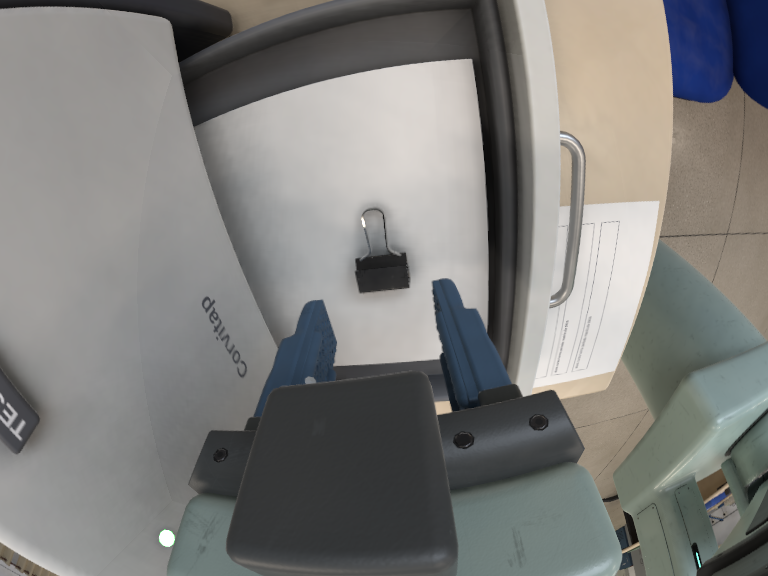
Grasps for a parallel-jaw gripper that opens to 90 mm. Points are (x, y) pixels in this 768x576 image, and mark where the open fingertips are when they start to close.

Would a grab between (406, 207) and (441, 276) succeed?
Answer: No

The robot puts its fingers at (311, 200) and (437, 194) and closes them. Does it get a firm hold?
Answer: No

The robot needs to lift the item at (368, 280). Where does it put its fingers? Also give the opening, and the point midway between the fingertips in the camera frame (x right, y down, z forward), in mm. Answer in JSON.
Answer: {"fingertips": [[327, 263], [437, 254]], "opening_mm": 71, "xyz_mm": [-2, -18, 197]}

